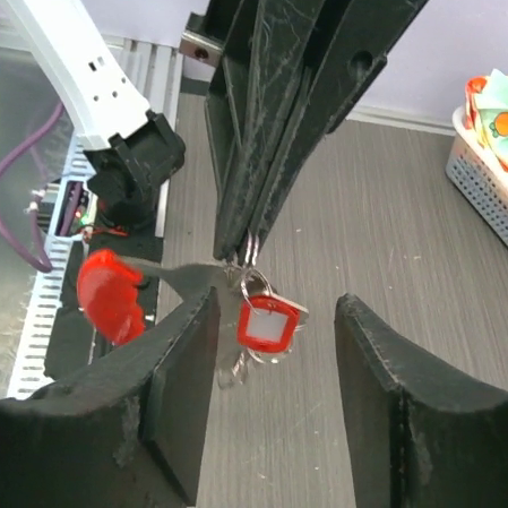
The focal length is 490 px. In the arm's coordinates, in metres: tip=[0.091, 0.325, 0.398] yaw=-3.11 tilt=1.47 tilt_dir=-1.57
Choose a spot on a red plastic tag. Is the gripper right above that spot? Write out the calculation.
Red plastic tag: pixel (268, 318)
Spot straight below the gripper: (175, 483)
Error right in the image: about 0.006 m
Error up in the image: about 0.010 m
Image right, in the arm's axes = (cos(yaw), sin(yaw)) = (cos(-3.11), sin(-3.11)) = (-1.000, -0.032)
Image up, in the arm's axes = (-sin(yaw), cos(yaw)) = (0.032, -1.000)
Move = error right * image right + error up * image up = 0.006 * (-1.000, -0.032) + 0.010 * (0.032, -1.000) = (-0.006, -0.010) m
Goal = tip + move = (0.091, 0.325) + (-0.006, -0.010) = (0.085, 0.315) m
Length of the move = sqrt((-0.006)^2 + (-0.010)^2) = 0.012 m
Lined up (within 0.02 m)? 0.012 < 0.02, so yes
